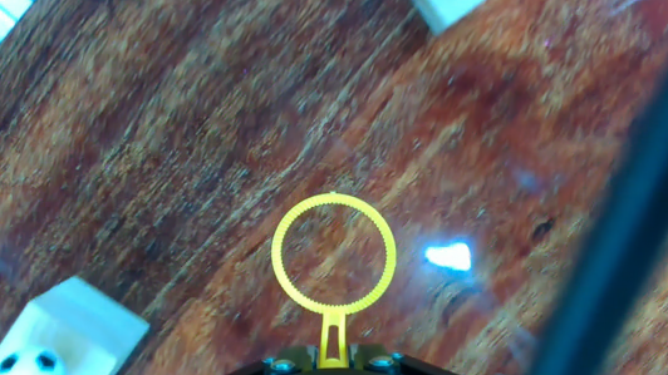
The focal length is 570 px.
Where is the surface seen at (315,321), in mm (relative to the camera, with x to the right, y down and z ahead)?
(-12, 91, 381)

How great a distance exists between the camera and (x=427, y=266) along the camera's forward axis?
1.240ft

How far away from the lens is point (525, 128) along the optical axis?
0.370 meters

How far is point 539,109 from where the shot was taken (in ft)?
1.212

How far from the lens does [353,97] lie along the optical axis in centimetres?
36.6

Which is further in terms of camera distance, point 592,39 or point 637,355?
point 637,355

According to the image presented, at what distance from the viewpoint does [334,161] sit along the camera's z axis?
1.212ft

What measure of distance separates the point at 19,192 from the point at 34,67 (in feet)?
0.263

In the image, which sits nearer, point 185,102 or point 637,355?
point 185,102

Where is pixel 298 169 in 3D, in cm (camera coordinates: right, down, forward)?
(-2.3, -1.1, 37.0)

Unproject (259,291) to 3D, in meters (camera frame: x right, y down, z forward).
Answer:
(-0.050, 0.070, 0.378)

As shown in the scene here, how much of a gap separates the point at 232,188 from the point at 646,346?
0.303 metres

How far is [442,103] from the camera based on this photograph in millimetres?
367

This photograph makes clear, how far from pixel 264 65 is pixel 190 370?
0.209m

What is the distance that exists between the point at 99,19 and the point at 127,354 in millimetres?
209

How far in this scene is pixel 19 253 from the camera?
1.216ft

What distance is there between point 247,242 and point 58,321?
0.392 feet

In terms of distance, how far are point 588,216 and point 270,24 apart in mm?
242

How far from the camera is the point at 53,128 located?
364mm

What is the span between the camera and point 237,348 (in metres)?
0.381

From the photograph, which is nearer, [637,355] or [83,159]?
[83,159]
